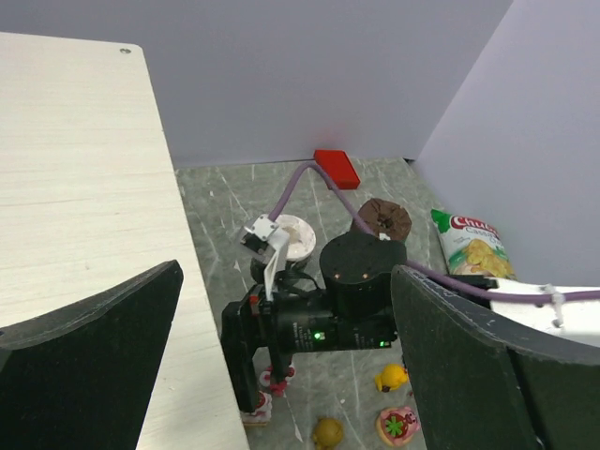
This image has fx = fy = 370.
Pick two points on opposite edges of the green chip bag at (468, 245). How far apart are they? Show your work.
True size ≈ 13.2 cm
Edge pixels: (444, 253), (497, 236)
Apparent size = √((497 - 444)² + (253 - 236)²) = 56 px
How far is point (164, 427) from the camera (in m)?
0.194
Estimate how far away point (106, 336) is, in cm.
9.4
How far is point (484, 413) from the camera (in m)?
0.073
